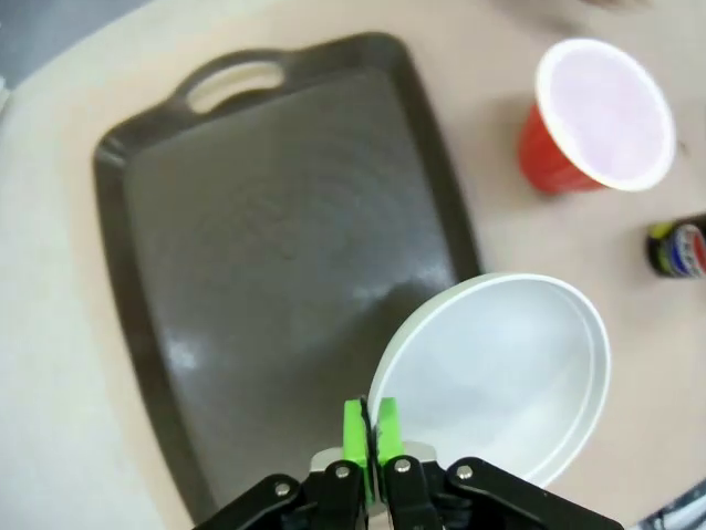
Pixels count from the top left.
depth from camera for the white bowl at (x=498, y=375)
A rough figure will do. around 0.16 m
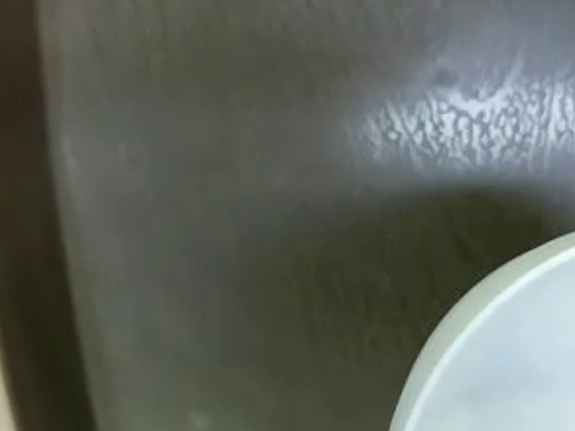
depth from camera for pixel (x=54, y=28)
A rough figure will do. around 0.21 m
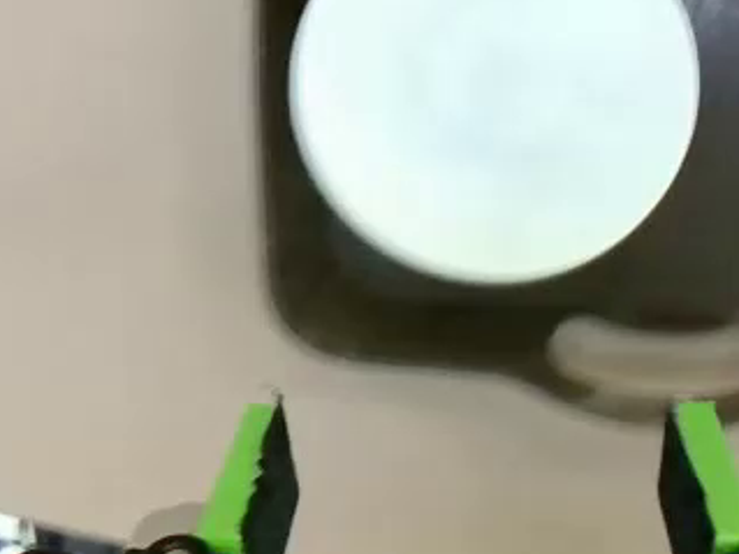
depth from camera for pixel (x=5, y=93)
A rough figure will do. around 0.32 m
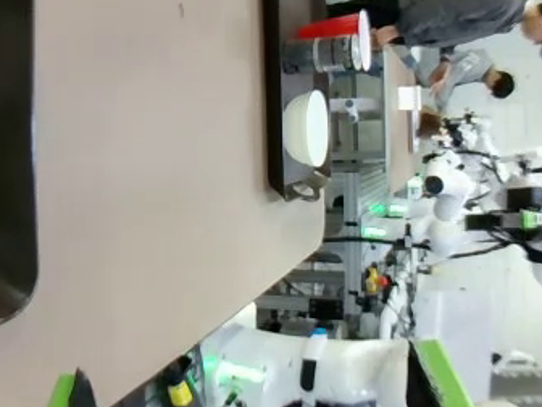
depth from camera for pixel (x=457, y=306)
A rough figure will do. around 2.53 m
